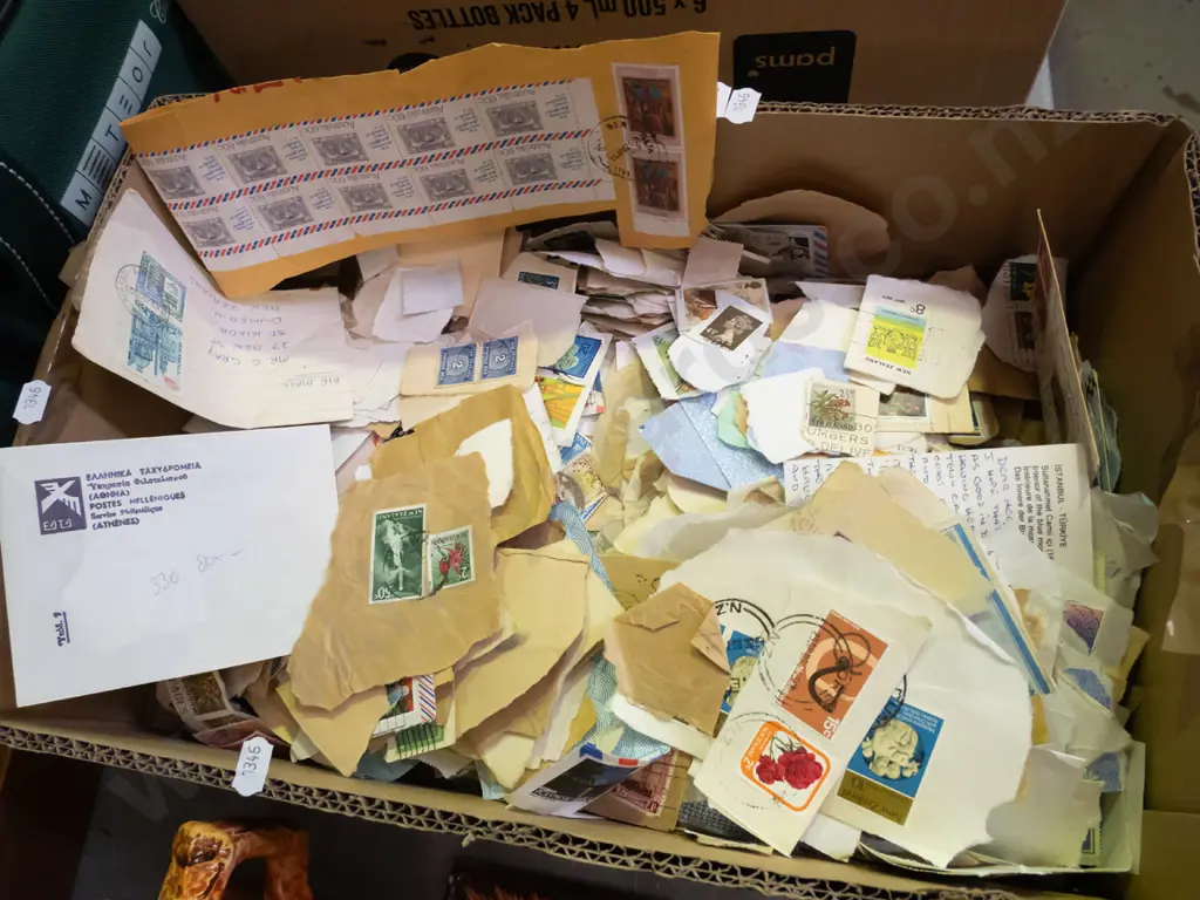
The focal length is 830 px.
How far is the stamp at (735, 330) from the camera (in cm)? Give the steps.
Edge pixels: (699, 335), (762, 321)
Physical size ~ 2.9 cm
Size in pixels = sqrt((762 - 699)**2 + (335 - 321)**2) = 65 px
Depth = focal length * physical size / size in pixels = 830 * 2.9 / 65 = 37.0 cm
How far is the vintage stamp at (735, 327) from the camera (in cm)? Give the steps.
Edge pixels: (699, 335), (763, 325)
Physical size ~ 2.9 cm
Size in pixels = sqrt((763 - 699)**2 + (335 - 325)**2) = 65 px
Depth = focal length * physical size / size in pixels = 830 * 2.9 / 65 = 37.0 cm
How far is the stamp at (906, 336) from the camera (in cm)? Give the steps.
Edge pixels: (856, 317), (979, 351)
Physical size ~ 5.2 cm
Size in pixels = sqrt((979 - 856)**2 + (351 - 317)**2) = 128 px
Depth = focal length * physical size / size in pixels = 830 * 5.2 / 128 = 33.7 cm
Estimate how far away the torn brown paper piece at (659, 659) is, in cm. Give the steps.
Edge pixels: (677, 583), (677, 721)
Physical size ~ 5.2 cm
Size in pixels = 721 - 583 = 138 px
Depth = focal length * physical size / size in pixels = 830 * 5.2 / 138 = 31.3 cm
